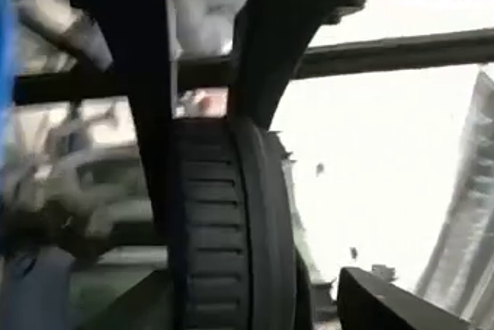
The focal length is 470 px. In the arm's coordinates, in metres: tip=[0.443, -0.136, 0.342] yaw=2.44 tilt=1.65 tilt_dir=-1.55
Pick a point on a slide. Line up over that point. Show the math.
Slide: at (221, 236)
Spot straight below the gripper: (260, 293)
Offset right in the picture ≈ -0.014 m
Offset up in the picture ≈ 0.000 m
Picture right, in the arm's axes = (cos(yaw), sin(yaw)) = (cos(2.44), sin(2.44)) = (-0.764, 0.645)
Picture up, in the arm's axes = (-sin(yaw), cos(yaw)) = (-0.645, -0.764)
Move = offset right × picture right + offset up × picture up = -0.014 × (-0.764, 0.645) + 0.000 × (-0.645, -0.764) = (0.011, -0.009) m
Target = tip + move = (0.443, -0.136) + (0.011, -0.009) = (0.454, -0.145) m
Distance to move = √(0.011² + (-0.009)²) = 0.014 m
Lined up already (within 0.02 m)? 0.014 < 0.02, so yes
